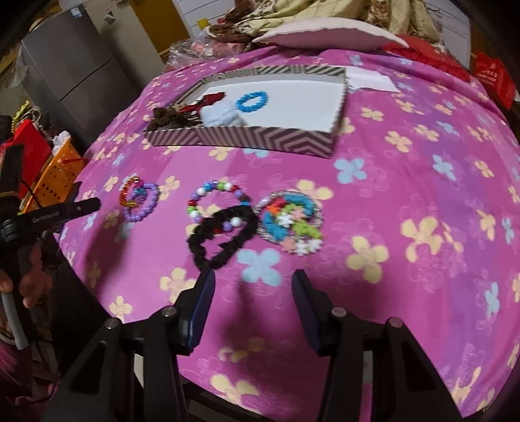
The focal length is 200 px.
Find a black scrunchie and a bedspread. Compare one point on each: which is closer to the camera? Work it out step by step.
Black scrunchie: pixel (204, 232), depth ~ 18.4 cm
Bedspread: pixel (418, 191), depth ~ 15.0 cm
Comparison: 15.0 < 18.4
Answer: bedspread
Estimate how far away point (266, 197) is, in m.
0.189
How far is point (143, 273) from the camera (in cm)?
19.6
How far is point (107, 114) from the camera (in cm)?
97.9
